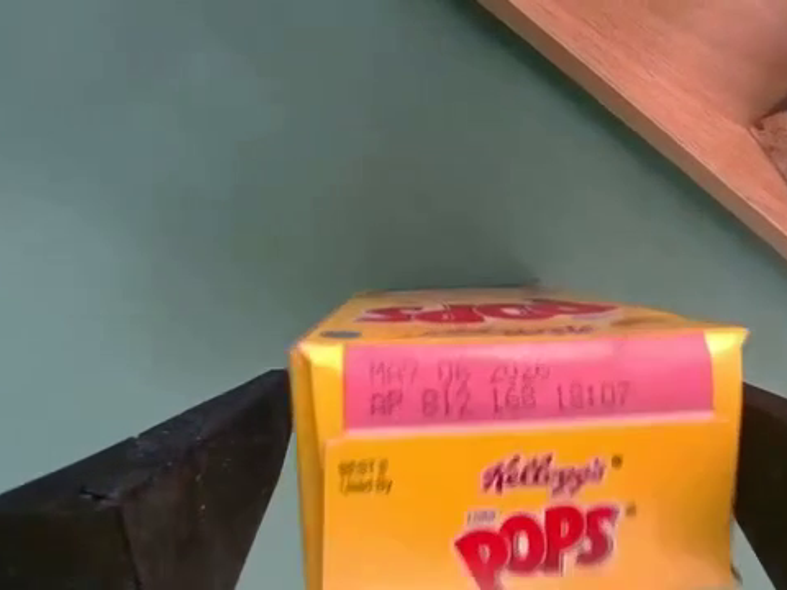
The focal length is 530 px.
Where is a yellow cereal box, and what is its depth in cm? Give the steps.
Pixel: (518, 412)
Opposite edges: (297, 439), (736, 439)
Size in pixels = 736 - 297 = 439 px
Real size ≈ 6.3 cm
Distance from the camera = focal length × real size / size in pixels = 530 × 6.3 / 439 = 7.6 cm
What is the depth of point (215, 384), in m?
0.193
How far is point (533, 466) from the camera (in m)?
0.073
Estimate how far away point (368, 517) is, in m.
0.071
